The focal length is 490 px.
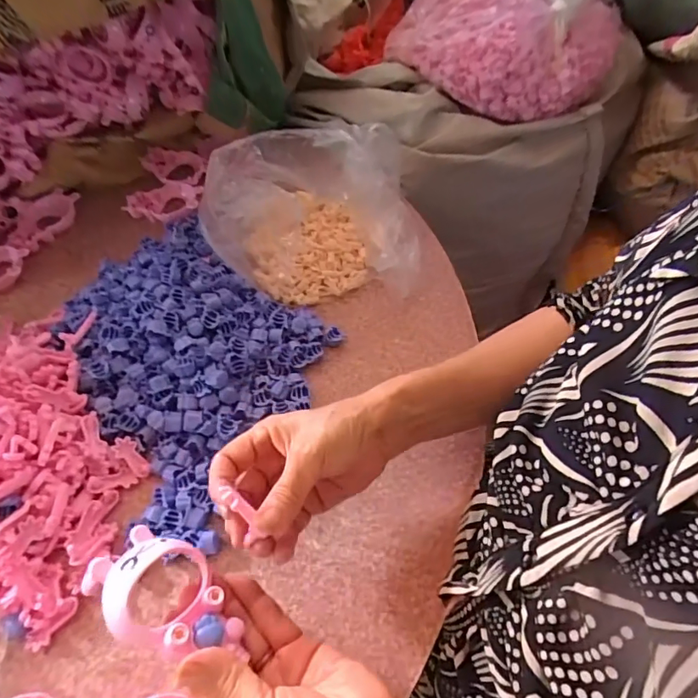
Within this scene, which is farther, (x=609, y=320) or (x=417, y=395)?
(x=417, y=395)

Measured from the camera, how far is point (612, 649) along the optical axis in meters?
0.196

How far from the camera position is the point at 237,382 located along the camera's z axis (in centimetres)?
45.1

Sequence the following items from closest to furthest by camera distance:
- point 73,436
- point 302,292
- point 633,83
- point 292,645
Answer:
point 292,645
point 73,436
point 302,292
point 633,83

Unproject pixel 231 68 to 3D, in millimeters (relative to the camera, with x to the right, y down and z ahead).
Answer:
(-139, -333, 575)

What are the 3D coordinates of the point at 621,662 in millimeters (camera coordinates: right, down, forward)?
(109, 125, 194)

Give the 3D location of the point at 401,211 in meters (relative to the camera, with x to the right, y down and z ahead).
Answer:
(0.057, -0.150, 0.532)

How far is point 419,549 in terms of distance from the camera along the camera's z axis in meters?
0.374

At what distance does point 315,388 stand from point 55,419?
8.69 inches

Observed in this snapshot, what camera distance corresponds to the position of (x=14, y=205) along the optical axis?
0.638 m

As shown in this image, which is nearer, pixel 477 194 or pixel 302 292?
pixel 302 292

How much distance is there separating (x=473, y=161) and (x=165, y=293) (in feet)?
1.407

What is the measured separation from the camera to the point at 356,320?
51.4 centimetres

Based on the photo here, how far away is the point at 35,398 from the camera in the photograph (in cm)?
41.7

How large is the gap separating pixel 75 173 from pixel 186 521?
53.4cm

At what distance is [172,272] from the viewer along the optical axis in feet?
1.674

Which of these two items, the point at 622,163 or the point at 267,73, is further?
the point at 622,163

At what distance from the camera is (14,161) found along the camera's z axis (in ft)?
2.063

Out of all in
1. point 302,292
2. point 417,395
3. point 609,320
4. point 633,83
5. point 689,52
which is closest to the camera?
point 609,320

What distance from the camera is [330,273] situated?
0.539 metres

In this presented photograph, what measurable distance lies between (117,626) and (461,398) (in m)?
0.260

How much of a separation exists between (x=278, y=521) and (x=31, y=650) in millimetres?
226

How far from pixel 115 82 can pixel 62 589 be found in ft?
2.092
